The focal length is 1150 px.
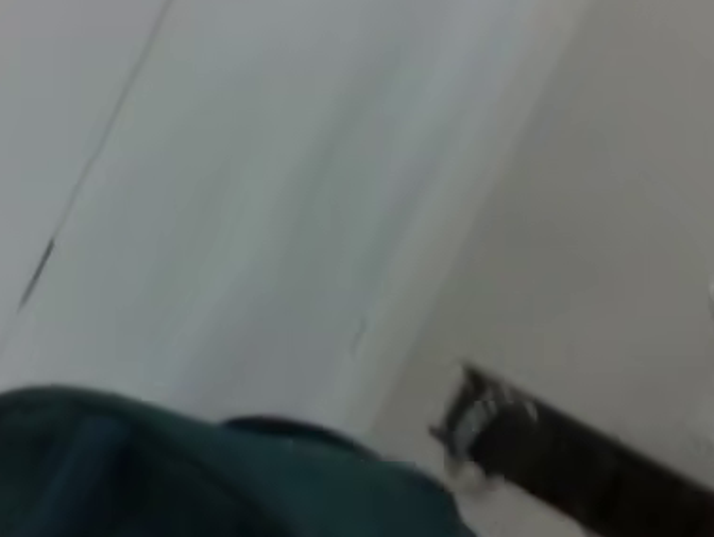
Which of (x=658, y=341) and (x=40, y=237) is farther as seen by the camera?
(x=658, y=341)

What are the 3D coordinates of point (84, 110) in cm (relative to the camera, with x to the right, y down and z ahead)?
(-15.3, -8.9, 63.6)

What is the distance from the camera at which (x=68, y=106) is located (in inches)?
24.43

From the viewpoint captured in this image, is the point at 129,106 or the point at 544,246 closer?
the point at 129,106

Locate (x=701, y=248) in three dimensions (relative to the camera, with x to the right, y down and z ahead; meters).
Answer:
(0.460, -0.027, 1.607)

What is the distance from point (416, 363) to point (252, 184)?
820mm

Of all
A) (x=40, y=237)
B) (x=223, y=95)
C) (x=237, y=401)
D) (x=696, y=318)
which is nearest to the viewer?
(x=40, y=237)

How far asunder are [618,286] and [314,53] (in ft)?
2.834

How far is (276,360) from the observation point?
1.143m

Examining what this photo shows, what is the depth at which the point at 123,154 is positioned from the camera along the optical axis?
0.695 meters

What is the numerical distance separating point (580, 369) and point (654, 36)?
1.529 feet

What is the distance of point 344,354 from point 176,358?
0.457 meters

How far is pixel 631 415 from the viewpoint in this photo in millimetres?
1617

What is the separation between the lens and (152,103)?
695 mm

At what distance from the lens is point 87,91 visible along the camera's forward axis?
2.068ft

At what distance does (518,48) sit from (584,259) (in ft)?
1.201

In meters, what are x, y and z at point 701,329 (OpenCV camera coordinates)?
(0.459, 0.082, 1.606)

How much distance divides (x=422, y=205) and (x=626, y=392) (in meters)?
0.468

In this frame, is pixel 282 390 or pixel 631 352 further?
pixel 631 352

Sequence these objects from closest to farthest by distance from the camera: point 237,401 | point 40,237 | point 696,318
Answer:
point 40,237 < point 237,401 < point 696,318

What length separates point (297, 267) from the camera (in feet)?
3.503

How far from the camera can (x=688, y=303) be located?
5.277 feet

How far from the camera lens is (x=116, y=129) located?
67.6cm
